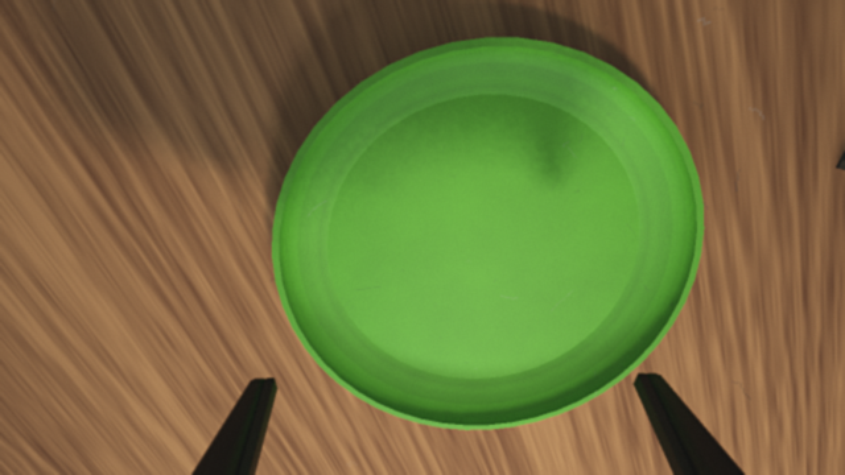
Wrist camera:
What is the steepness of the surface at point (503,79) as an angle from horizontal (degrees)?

23°

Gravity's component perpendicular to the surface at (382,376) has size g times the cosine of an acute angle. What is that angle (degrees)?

29°

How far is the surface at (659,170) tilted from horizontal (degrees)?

30°

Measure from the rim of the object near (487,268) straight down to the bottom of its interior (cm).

1.0 centimetres

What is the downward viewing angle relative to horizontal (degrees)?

67°

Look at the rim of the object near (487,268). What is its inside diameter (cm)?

12.8 centimetres

